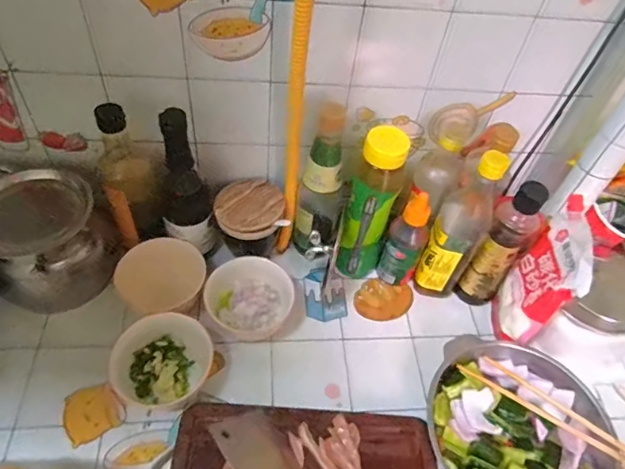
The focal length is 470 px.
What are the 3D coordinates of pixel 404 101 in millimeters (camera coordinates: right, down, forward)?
(120, -175, 623)

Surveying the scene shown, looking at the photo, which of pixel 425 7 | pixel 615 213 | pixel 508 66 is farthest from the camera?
pixel 615 213

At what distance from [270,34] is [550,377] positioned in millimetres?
567

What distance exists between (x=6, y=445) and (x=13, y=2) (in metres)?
0.482

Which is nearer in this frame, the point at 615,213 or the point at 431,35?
the point at 431,35

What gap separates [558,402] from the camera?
610 millimetres

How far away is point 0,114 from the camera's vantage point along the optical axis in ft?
1.955

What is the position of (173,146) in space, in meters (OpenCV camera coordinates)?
(-0.169, -0.107, 0.574)

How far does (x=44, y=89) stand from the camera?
571mm

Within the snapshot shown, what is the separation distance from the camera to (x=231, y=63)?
0.563 metres

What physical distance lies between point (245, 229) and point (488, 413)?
1.268ft

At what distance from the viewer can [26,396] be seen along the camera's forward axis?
564 mm

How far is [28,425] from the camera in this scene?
546mm

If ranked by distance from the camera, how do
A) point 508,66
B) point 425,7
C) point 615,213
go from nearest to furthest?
point 425,7
point 508,66
point 615,213

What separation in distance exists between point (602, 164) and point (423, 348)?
0.332 m

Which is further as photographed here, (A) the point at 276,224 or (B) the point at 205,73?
(A) the point at 276,224

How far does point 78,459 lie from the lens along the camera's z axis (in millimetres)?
527

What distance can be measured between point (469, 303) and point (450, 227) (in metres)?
0.132

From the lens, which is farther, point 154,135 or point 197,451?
point 154,135

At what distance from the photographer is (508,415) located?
59.7cm

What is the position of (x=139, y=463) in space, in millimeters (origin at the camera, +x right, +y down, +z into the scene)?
(-195, 258, 533)

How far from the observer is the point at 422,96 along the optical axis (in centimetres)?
61.8

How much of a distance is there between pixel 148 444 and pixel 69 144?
15.55 inches
